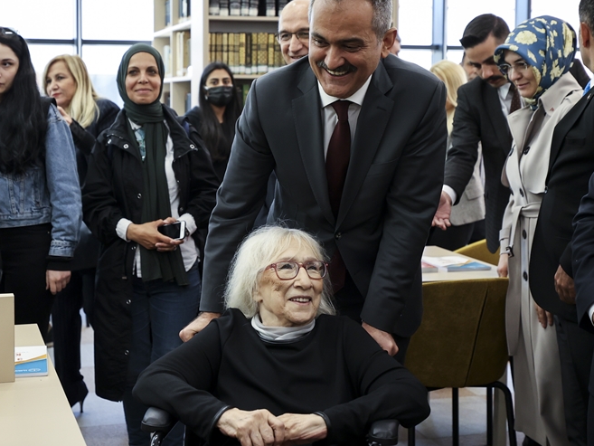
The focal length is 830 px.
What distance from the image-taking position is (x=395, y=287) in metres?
2.02

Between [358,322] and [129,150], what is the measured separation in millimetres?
1393

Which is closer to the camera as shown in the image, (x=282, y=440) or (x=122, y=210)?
(x=282, y=440)

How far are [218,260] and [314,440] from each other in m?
0.56

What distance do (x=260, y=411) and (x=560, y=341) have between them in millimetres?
1240

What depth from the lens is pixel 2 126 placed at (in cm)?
295

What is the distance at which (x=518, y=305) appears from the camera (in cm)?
306

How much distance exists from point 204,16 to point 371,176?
394cm

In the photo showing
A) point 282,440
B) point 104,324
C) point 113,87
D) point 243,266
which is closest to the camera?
point 282,440

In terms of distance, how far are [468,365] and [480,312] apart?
0.20m

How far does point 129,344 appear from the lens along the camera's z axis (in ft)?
10.7

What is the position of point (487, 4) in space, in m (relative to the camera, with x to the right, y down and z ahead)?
(1.91, -2.20, 8.39)

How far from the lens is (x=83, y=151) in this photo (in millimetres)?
3838

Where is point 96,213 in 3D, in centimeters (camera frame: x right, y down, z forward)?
(-78, -3, 321)

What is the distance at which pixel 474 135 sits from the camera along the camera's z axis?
13.4 feet

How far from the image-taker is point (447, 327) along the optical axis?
2.98m

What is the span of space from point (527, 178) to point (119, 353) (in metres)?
1.65

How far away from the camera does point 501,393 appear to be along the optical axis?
11.2 feet

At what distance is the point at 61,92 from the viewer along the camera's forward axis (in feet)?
13.8

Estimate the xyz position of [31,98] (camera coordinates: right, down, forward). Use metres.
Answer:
(-0.99, -0.46, 3.01)

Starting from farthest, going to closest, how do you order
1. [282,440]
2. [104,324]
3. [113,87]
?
1. [113,87]
2. [104,324]
3. [282,440]

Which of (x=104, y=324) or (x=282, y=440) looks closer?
(x=282, y=440)
